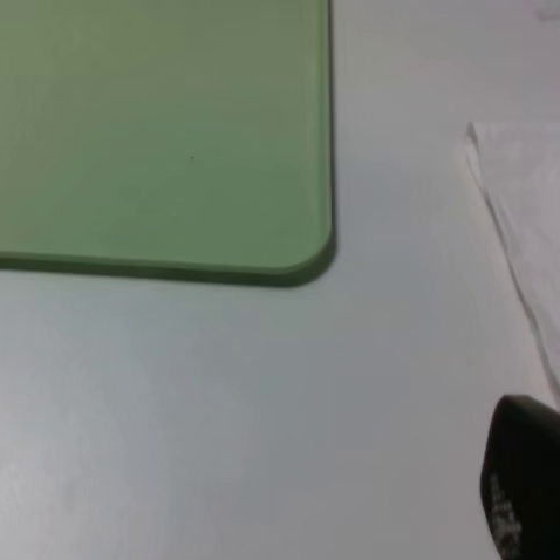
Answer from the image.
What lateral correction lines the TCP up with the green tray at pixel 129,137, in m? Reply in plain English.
The arm's lateral step to align the jaws with the green tray at pixel 129,137 is 0.037 m to the left.
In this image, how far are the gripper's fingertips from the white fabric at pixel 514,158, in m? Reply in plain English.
The gap from the gripper tips to the white fabric at pixel 514,158 is around 0.339 m.
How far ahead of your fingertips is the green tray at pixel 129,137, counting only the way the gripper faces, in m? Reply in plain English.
The approach-axis offset between the TCP and the green tray at pixel 129,137 is 0.304 m.
